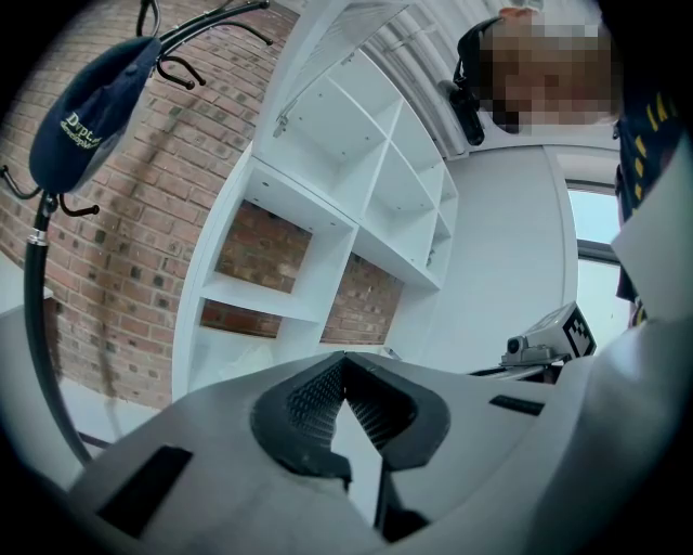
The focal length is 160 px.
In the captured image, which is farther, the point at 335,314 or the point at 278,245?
the point at 335,314

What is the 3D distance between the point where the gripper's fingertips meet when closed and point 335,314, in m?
0.69

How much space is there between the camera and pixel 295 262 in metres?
0.66

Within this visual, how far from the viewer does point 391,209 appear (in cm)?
86.1

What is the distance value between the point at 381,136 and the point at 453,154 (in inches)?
51.34

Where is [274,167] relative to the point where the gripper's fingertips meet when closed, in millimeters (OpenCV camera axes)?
(-158, -281, 176)

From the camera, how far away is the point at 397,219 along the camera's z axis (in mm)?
870

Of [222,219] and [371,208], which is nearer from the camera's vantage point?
[222,219]

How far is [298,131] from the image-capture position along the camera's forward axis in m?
0.48

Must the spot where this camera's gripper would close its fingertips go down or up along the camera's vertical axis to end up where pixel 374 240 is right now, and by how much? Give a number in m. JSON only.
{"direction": "up", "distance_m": 0.173}

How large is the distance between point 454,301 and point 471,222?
0.65 m

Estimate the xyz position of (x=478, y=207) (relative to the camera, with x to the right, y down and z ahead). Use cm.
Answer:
(106.2, -56.4, 105.8)

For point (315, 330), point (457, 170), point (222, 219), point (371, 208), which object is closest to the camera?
point (222, 219)

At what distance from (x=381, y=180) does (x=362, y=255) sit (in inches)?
13.79

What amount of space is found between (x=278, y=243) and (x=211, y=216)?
37.2 centimetres

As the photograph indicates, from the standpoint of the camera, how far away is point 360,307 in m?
0.88

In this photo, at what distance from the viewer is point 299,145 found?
0.50 meters

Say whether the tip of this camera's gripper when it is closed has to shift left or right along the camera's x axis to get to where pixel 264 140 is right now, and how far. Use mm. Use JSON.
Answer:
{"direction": "left", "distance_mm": 170}

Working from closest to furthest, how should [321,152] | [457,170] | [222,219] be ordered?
[222,219]
[321,152]
[457,170]

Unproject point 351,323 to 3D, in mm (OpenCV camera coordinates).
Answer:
(23, 252, 860)

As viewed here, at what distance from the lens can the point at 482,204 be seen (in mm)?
1038

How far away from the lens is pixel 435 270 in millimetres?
949

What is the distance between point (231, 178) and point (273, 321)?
1.659ft

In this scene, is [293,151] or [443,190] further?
[443,190]

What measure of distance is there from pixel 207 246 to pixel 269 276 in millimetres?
371

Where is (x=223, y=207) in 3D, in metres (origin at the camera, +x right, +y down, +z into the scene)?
(-0.223, -0.126, 0.242)

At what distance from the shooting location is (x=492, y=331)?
2.526 feet
